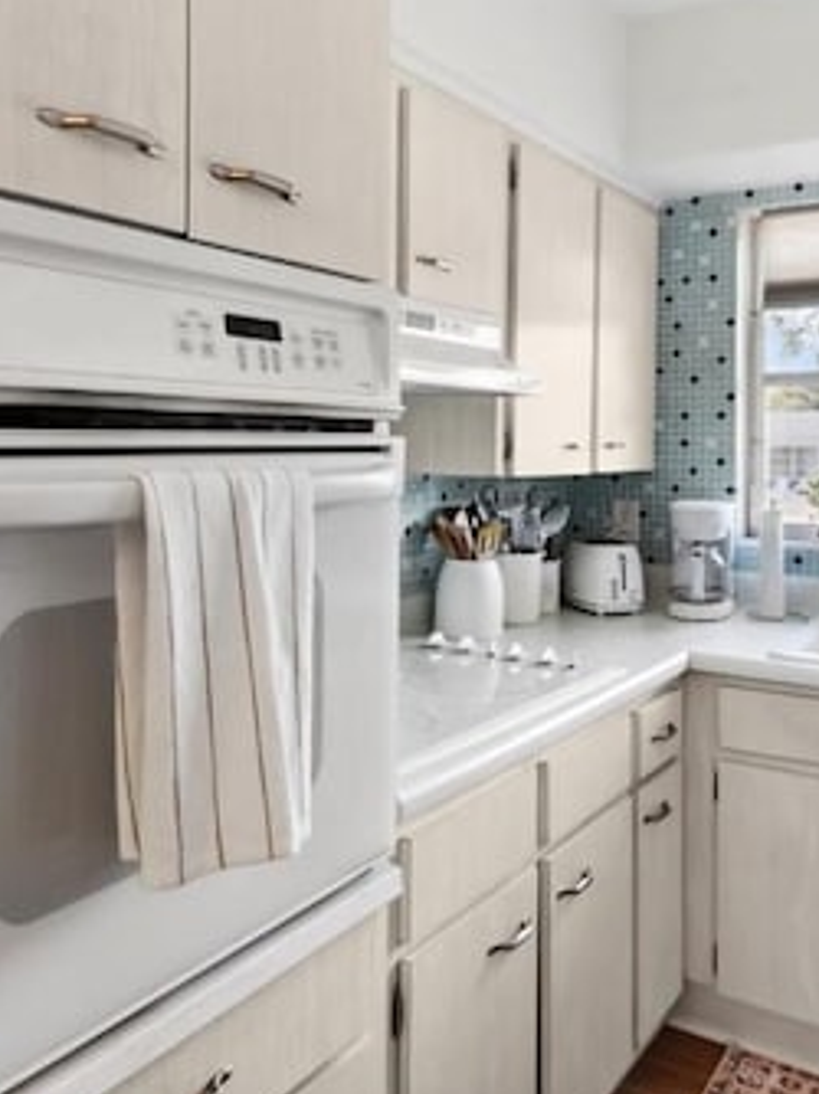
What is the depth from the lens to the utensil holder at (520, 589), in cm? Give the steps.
Edges: (519, 552), (526, 625)
True size across the line of sight ≈ 18.2 cm
Size in the image = √((526 - 519)² + (625 - 552)²) = 73 px
Focal length ≈ 980 px
Distance = focal length × true size / size in the image = 980 × 18.2 / 73 = 244.3 cm
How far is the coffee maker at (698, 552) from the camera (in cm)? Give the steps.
Edges: (703, 499), (701, 621)
True size across the line of sight ≈ 31.3 cm
Size in the image = √((703 - 701)² + (621 - 499)²) = 122 px
Distance = focal length × true size / size in the image = 980 × 31.3 / 122 = 251.4 cm
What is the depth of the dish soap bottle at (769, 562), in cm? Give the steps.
Edges: (775, 504), (768, 621)
True size across the line of sight ≈ 30.2 cm
Size in the image = √((775 - 768)² + (621 - 504)²) = 117 px
Distance = focal length × true size / size in the image = 980 × 30.2 / 117 = 253.0 cm
